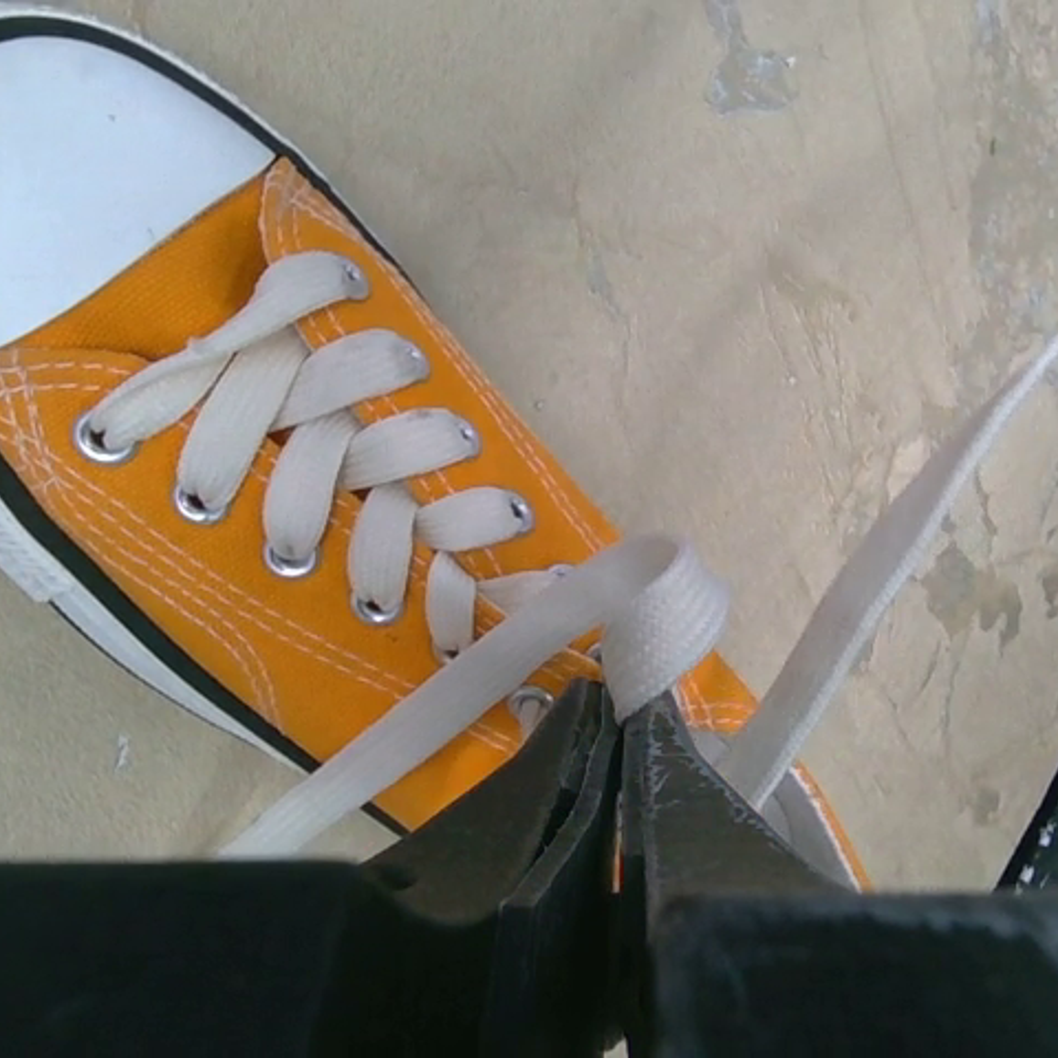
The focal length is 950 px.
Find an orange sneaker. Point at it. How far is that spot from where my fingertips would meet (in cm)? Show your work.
Where the fingertips would meet: at (623, 699), depth ≈ 14.8 cm
Orange sneaker: at (221, 446), depth ≈ 15.4 cm
Forward = object depth − fingertip depth = 15.4 − 14.8 = 0.6 cm
Right of the fingertips ≈ -6.6 cm
Down from the fingertips ≈ -4.0 cm
Distance = √(forward² + right² + down²) = √(0.6² + (-6.6)² + (-4.0)²) = 7.7 cm
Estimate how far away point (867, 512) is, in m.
0.291
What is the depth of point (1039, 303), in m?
0.337
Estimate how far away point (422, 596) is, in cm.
16.7
